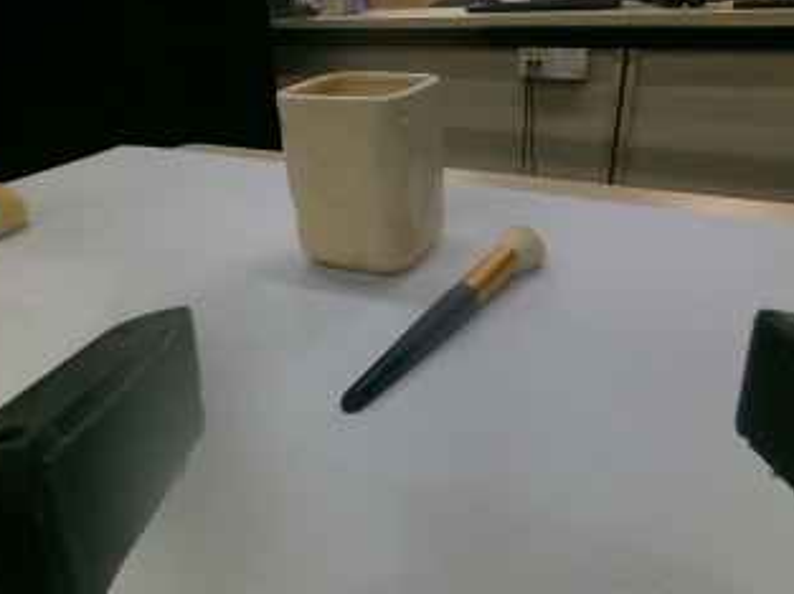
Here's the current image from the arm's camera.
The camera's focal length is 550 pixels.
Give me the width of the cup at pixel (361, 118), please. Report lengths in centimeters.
9.6 centimeters
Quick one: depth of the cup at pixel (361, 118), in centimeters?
29.3 centimeters
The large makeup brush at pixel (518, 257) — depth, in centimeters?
32.8 centimeters
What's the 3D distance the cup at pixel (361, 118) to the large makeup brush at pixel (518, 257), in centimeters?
12.1 centimeters
